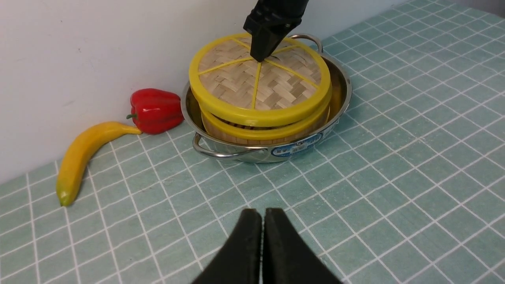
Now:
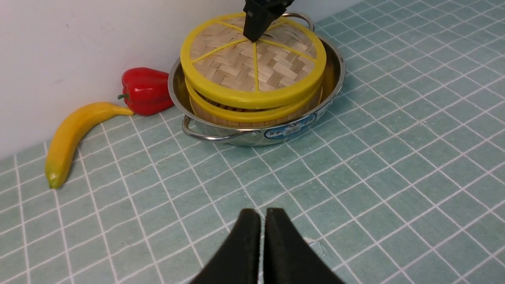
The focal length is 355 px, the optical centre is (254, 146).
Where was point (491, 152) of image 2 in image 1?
[488, 168]
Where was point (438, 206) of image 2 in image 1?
[438, 221]
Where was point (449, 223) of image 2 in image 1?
[448, 238]
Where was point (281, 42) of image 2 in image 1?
[286, 64]
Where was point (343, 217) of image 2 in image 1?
[344, 233]
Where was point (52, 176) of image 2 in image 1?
[63, 194]
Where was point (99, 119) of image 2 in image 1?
[108, 138]
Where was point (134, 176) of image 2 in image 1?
[142, 194]
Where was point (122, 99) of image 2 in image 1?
[130, 119]
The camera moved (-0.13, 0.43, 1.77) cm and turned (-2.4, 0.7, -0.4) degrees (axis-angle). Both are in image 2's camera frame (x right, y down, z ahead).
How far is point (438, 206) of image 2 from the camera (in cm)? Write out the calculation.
Same point in image 1: (438, 221)
Lens distortion: small
With the camera's turn undone = (438, 221) rotated by (2.4, -0.7, 0.4) degrees = (431, 206)
Shift in x = 431 - 438 = -7 px, too small to triangulate
Estimated depth ≈ 44.9 cm
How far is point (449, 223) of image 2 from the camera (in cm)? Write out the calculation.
Same point in image 1: (448, 238)
Lens distortion: small
With the camera's turn undone = (448, 238) rotated by (2.4, -0.7, 0.4) degrees = (440, 223)
Shift in x = 440 - 449 = -9 px, too small to triangulate
Estimated depth ≈ 43.2 cm
